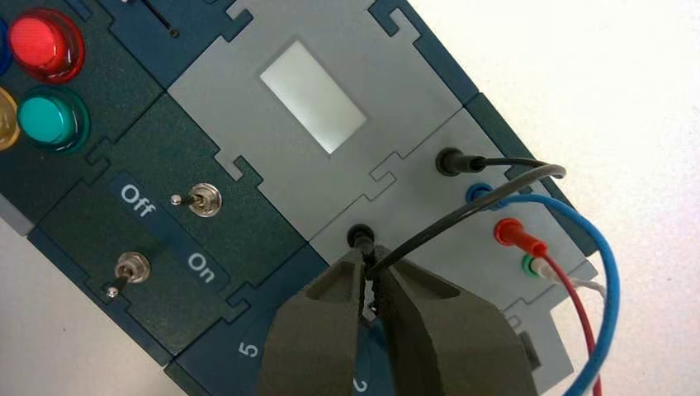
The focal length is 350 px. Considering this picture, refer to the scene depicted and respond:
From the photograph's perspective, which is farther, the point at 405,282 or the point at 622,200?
the point at 622,200

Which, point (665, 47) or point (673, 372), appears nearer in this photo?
point (665, 47)

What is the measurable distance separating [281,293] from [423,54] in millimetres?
136

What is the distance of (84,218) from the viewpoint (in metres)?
0.177

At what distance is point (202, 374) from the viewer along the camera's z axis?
191mm

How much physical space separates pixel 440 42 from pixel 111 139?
163 millimetres

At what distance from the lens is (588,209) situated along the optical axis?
7.41 inches

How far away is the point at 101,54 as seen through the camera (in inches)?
6.40

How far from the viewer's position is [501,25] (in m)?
0.170

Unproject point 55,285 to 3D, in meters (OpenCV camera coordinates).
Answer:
(-0.229, 0.068, 0.276)

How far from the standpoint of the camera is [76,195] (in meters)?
0.175

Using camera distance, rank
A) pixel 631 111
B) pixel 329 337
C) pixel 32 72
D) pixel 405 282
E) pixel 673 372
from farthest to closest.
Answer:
pixel 673 372 > pixel 631 111 > pixel 32 72 > pixel 405 282 > pixel 329 337

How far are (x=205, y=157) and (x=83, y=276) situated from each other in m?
0.094

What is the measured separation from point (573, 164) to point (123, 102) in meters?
0.227

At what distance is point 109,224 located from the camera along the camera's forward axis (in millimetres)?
177

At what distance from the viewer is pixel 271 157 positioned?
0.170 m

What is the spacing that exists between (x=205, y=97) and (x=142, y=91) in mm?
30

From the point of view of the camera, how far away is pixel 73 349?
0.287 meters

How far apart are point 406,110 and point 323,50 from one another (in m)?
0.047

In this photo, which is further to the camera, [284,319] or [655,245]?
[655,245]

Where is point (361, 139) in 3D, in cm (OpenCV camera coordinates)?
(0.8, -2.9, 16.7)

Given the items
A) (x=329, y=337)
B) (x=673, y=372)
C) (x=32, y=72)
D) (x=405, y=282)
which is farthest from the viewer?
(x=673, y=372)

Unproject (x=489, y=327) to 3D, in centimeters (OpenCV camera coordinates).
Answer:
(3.1, 2.7, 7.4)
